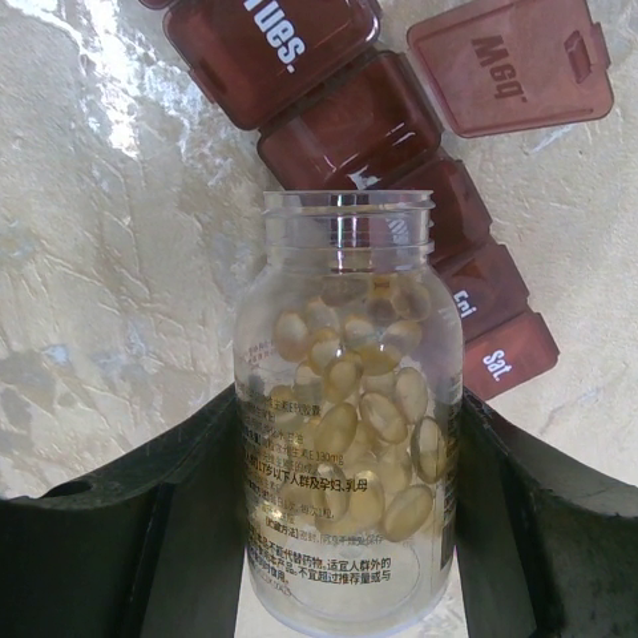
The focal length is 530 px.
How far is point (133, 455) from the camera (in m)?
0.09
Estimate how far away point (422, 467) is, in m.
0.10
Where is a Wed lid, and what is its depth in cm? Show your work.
Location: (519, 65)
Opposite edges: (420, 76), (606, 50)
Span in the image = √((606 − 420)² + (76 − 50)²) = 188 px
Real span ≈ 3.8 cm
Distance = focal length × real span / span in the image = 530 × 3.8 / 188 = 10.7 cm
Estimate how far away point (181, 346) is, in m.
0.18
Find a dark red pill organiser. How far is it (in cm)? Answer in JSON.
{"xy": [350, 116], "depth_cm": 11.8}
